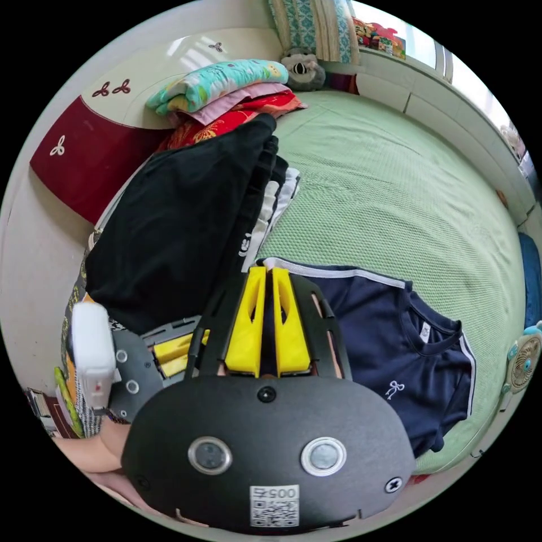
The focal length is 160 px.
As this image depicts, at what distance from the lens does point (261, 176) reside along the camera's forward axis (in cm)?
18.7

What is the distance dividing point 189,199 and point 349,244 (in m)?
0.293

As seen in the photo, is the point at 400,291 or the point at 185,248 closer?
the point at 185,248

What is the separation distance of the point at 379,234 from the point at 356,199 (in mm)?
100

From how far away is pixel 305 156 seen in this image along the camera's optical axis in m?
0.392

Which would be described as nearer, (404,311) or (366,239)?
(404,311)

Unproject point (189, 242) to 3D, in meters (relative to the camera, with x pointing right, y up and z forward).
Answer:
(-0.112, 0.044, 0.192)

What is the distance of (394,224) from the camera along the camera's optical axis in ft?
0.937

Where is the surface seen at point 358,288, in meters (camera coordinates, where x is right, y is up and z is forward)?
(0.152, -0.022, 0.256)

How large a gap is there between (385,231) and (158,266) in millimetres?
425

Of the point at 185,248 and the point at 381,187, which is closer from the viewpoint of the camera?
the point at 185,248

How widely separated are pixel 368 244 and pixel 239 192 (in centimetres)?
26.1

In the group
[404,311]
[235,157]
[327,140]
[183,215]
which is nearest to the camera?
[235,157]

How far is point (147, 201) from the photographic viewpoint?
20.3 cm

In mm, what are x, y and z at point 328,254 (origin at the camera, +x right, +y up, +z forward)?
(106, 41, 292)

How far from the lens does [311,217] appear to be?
12.56 inches

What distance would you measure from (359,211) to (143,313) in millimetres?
465

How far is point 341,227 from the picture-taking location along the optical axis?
302 millimetres

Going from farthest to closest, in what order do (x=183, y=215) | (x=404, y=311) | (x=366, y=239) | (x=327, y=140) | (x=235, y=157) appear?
(x=327, y=140) → (x=366, y=239) → (x=404, y=311) → (x=183, y=215) → (x=235, y=157)

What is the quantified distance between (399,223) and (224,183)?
370 mm

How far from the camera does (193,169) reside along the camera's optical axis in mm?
202

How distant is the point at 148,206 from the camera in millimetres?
202

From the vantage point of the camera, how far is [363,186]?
32.5 centimetres
